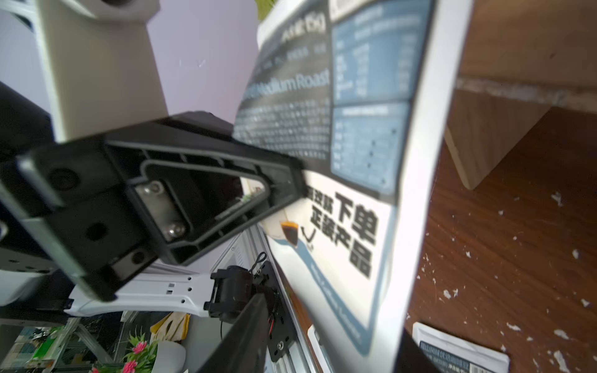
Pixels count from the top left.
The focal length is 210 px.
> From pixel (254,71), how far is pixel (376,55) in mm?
57 mm
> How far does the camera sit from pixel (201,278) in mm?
387 mm
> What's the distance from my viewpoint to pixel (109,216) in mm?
99 mm
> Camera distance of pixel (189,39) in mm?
452 mm
